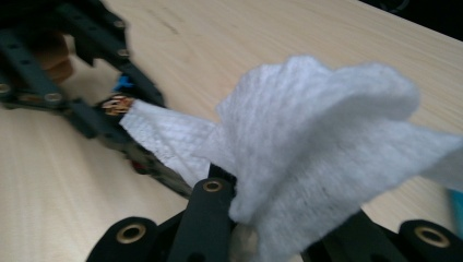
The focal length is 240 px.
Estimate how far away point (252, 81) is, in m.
0.08
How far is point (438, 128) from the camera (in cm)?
23.0
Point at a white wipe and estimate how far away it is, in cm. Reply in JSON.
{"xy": [316, 142], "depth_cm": 6.2}
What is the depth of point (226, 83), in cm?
26.2
